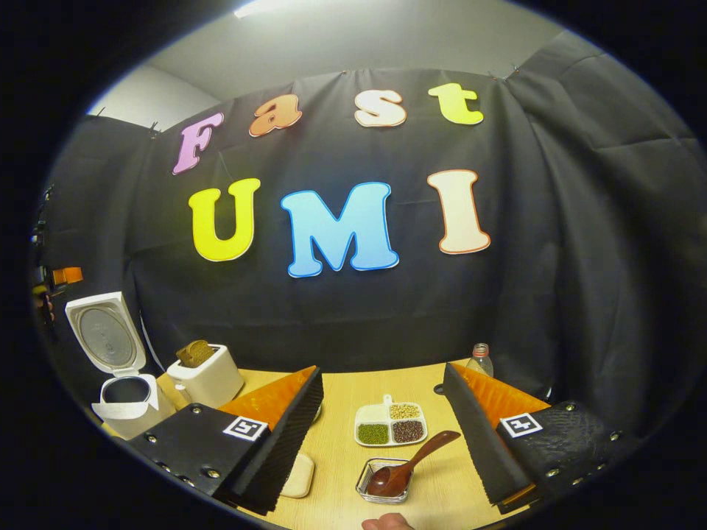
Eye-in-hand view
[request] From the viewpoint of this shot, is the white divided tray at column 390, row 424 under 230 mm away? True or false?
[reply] false
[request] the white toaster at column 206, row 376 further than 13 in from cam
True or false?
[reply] true
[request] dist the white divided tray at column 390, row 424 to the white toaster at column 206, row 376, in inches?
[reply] 19.1 in
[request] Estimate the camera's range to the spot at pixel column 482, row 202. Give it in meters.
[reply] 0.687 m
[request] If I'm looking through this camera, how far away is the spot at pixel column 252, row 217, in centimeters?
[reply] 74.7 cm
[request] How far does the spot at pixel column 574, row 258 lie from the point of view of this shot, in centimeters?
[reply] 49.7 cm
